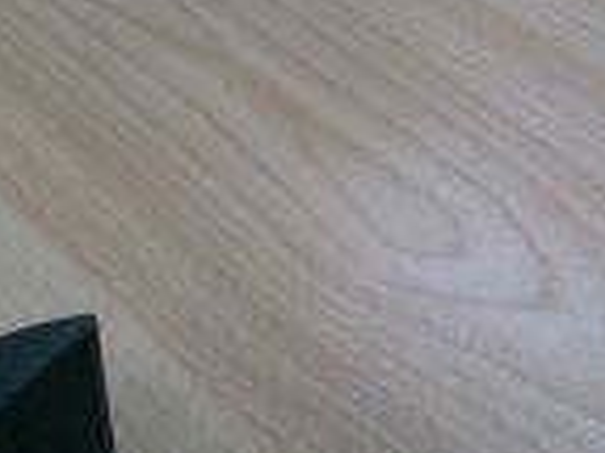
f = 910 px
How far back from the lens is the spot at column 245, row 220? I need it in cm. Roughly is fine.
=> 14 centimeters
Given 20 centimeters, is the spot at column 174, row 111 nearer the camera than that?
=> Yes
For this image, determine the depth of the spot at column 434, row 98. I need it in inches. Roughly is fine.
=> 6 inches
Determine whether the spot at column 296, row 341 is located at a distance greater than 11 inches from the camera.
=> No
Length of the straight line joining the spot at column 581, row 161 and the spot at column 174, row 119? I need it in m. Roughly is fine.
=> 0.07 meters
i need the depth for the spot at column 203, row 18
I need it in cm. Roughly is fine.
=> 18 centimeters
